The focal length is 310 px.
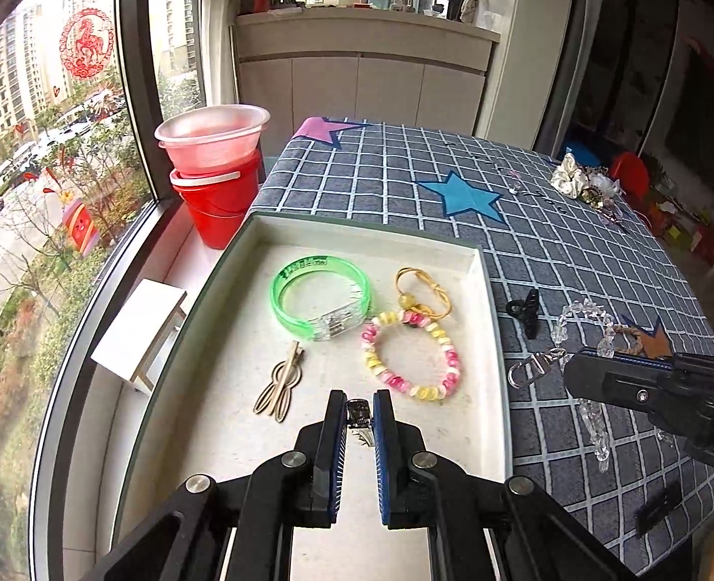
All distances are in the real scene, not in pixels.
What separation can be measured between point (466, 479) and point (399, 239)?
0.742 feet

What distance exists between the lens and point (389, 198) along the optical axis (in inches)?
14.36

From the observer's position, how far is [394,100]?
48.83 inches

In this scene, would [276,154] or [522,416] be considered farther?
[276,154]

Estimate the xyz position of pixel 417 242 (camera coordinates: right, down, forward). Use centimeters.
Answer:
(5.4, -4.3, 27.0)

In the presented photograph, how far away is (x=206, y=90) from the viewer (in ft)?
3.564

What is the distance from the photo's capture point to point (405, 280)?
10.49 inches

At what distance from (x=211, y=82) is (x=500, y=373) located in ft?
4.945

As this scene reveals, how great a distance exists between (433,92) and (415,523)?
5.040ft

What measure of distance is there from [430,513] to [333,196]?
34.8 cm

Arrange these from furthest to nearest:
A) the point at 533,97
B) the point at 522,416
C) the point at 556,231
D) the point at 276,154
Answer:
the point at 276,154 → the point at 533,97 → the point at 556,231 → the point at 522,416

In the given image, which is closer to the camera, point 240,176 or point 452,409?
point 452,409

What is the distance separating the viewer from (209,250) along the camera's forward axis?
3.683 ft

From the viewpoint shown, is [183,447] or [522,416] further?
[522,416]

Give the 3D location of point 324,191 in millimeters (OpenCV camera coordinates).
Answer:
(-39, -123, 369)

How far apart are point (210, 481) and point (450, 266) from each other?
26.0cm

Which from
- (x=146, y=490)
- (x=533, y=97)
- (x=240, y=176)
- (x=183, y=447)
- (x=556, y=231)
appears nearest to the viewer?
(x=146, y=490)

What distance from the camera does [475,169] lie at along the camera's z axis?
0.459 metres

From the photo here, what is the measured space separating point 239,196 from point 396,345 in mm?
950

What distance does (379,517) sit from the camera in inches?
5.57

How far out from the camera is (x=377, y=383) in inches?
7.86

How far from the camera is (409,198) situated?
14.52 inches

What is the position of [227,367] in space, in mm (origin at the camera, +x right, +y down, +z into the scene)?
(-92, 52, 200)
